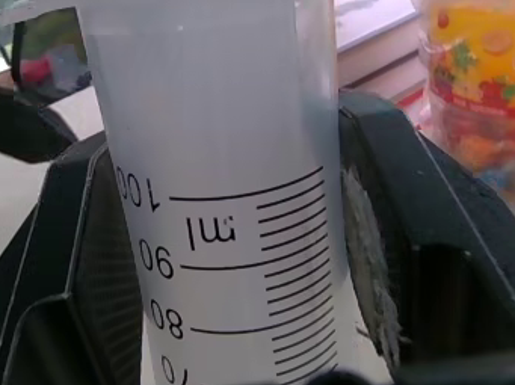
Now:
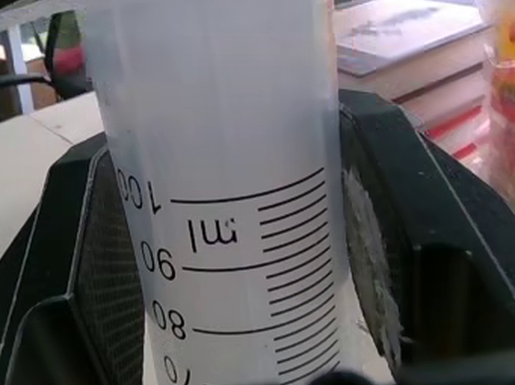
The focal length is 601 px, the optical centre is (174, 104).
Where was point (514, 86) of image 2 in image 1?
[446, 69]
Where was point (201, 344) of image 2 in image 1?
moved
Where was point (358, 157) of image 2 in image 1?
on the gripper
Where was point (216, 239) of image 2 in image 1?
moved
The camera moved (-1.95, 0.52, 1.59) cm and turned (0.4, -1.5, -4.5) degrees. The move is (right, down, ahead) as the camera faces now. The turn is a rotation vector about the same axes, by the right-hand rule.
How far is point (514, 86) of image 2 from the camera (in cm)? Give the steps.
In image 1: (446, 69)
Lens distortion: small
Corrected for the turn = (446, 69) rotated by (-0.4, 1.5, 4.5) degrees = (467, 95)
Shift in x = 467 - 514 = -47 px
Pixels from centre = 467 - 174 = 293 px
Depth = (focal length × move right - pixels from centre × move ahead) / shift = (601 × (-1.95) - 293 × 1.59) / (-47) = (-1171.95 - 465.87) / (-47) = -1637.82 / (-47) = 34.8 cm
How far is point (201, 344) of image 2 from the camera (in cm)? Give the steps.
In image 1: it moved, so can't triangulate
Estimated depth ≈ 8.9 cm
